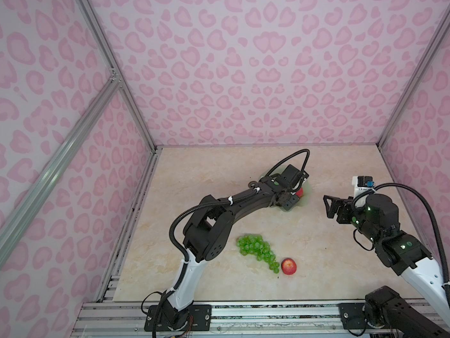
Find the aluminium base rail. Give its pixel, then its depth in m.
(91, 319), 0.767 m
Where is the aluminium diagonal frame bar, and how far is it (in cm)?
(14, 226), 52.9 cm
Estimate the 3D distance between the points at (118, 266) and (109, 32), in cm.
84.1
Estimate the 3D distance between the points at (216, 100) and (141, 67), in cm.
31.7
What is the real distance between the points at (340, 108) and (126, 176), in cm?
101.4
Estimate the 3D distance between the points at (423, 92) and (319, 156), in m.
0.492
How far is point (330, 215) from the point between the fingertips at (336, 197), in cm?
9.6
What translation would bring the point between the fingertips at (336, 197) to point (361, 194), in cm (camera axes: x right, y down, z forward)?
1.9, -2.5, -13.9
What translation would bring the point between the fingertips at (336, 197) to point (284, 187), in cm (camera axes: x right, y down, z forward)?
-17.6, -3.7, -6.5
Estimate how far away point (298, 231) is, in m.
0.935
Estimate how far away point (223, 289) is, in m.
0.810
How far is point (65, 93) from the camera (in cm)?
72.3
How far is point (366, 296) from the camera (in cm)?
69.5
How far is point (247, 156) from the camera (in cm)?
119.0
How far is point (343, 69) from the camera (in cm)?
96.6
